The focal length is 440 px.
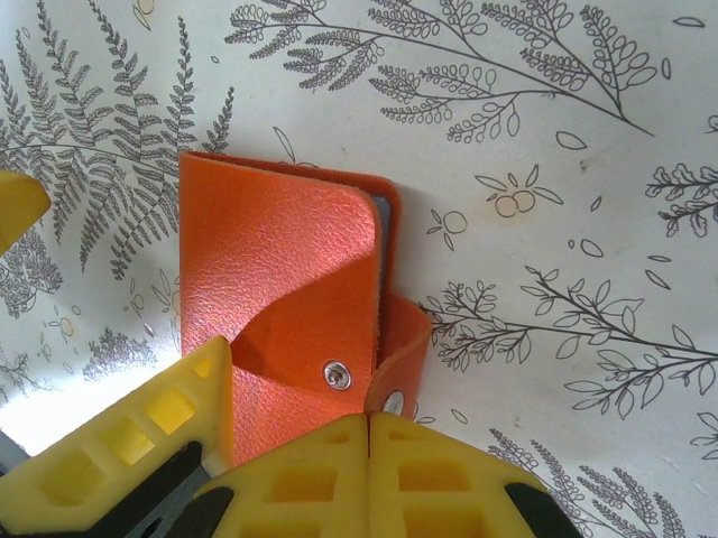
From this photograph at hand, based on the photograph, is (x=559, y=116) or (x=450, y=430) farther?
(x=450, y=430)

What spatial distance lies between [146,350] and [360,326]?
0.372 feet

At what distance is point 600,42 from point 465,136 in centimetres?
3.2

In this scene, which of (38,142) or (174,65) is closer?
(174,65)

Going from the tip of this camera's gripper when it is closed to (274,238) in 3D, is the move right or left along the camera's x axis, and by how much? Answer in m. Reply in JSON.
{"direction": "left", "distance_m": 0.024}

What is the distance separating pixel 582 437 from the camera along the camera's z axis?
105 mm

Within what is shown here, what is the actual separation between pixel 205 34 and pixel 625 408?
150 mm

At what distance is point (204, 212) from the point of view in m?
0.13

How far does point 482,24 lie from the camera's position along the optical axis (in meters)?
0.10

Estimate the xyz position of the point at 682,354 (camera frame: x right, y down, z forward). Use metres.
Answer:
(0.068, 0.018, 0.092)

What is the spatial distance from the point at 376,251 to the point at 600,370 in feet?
0.19

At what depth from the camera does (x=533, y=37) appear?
3.60 inches

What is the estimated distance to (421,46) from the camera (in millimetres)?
102

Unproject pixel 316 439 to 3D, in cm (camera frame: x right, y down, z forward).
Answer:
(-0.8, 3.0, 7.8)

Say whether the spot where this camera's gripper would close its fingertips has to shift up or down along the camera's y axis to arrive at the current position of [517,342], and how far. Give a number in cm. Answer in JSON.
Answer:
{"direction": "up", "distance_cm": 1.8}

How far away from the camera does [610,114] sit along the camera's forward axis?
0.09 meters

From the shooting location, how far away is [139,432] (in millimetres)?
99

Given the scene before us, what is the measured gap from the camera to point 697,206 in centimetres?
8.5

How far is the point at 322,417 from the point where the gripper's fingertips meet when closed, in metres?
0.03

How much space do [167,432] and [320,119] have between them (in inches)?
3.41

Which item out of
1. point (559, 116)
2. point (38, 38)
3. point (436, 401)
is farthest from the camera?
point (38, 38)

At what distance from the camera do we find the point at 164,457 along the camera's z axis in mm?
94

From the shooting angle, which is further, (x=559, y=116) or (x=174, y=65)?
(x=174, y=65)

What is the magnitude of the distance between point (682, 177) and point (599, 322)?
3.4 cm

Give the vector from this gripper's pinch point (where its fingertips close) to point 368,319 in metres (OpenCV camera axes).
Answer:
(0.000, -0.023, 0.011)

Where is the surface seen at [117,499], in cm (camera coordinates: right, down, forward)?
(-4.9, 4.6, 8.6)

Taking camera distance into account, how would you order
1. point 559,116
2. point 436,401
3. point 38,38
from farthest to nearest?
point 38,38
point 436,401
point 559,116
